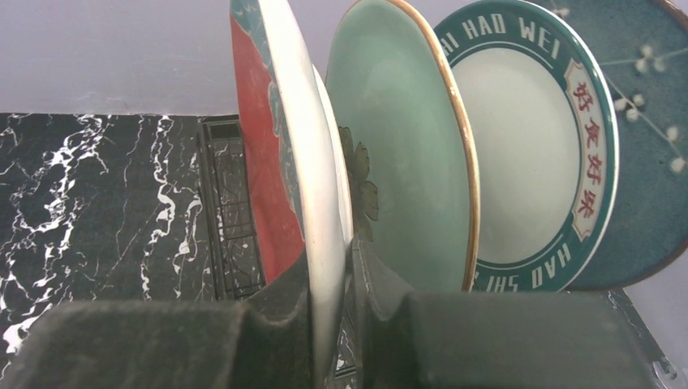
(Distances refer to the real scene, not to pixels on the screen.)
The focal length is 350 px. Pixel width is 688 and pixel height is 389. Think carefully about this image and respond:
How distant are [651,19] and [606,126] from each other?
0.259ft

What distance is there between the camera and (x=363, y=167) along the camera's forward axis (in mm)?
254

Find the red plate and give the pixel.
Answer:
(264,178)

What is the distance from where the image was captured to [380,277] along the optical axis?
3.78 inches

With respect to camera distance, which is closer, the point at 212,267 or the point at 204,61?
the point at 212,267

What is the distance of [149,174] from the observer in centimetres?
52.7

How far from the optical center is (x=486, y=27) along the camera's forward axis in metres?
0.223

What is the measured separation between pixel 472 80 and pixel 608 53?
0.079 meters

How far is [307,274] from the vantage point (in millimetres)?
99

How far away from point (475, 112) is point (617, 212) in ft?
0.359

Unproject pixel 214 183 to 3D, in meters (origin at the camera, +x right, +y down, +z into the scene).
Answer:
(-0.199, -0.022, 0.536)

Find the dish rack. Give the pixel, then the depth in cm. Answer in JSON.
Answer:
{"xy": [234, 226], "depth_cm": 49.9}

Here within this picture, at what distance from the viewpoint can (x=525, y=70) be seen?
0.677 feet

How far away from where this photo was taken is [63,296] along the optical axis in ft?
1.358

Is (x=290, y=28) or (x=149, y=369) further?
(x=290, y=28)

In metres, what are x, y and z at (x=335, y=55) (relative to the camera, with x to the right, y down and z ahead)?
(-0.007, -0.101, 0.249)

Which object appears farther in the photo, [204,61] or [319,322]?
[204,61]

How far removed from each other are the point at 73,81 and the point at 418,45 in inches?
22.93

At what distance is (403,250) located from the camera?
0.213 meters
